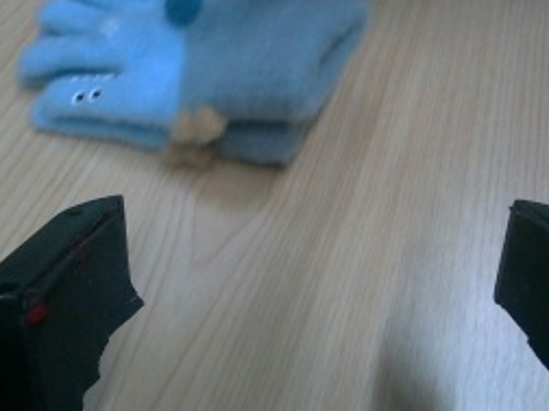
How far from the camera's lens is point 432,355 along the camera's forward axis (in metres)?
0.126

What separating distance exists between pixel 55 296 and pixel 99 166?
0.106m

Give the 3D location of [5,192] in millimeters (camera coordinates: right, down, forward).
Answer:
(-94, -5, 164)

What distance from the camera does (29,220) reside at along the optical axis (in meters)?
0.157

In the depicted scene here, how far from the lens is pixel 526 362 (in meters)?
0.124

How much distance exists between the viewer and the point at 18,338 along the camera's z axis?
64mm

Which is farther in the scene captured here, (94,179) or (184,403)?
(94,179)

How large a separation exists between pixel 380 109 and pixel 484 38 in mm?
62

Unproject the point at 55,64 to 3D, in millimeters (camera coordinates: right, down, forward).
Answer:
(-83, -53, 177)

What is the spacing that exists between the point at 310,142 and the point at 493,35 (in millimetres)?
96

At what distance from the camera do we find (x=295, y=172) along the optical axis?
0.531 ft

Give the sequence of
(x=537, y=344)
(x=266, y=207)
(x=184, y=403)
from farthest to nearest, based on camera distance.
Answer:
1. (x=266, y=207)
2. (x=184, y=403)
3. (x=537, y=344)

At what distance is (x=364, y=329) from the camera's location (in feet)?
0.429

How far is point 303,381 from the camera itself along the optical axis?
12.4cm

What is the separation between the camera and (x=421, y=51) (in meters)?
0.194

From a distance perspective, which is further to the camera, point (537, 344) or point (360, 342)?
point (360, 342)

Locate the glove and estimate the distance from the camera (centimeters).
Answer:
(190, 51), 16.4 centimeters

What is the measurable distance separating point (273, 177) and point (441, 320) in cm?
7.0
